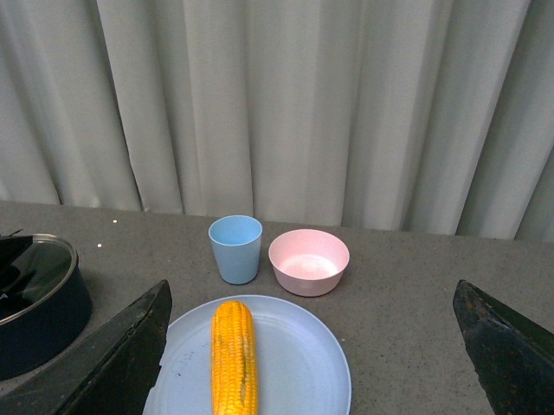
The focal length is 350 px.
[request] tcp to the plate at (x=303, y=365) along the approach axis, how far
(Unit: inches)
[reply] 7.0 inches more.
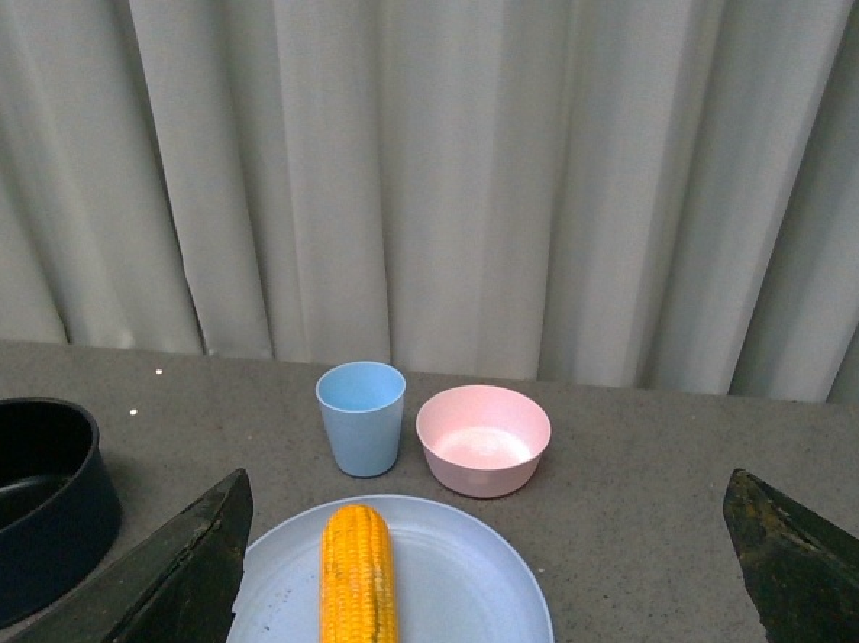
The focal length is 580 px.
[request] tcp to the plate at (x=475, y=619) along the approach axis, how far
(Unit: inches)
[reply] 6.7 inches more.
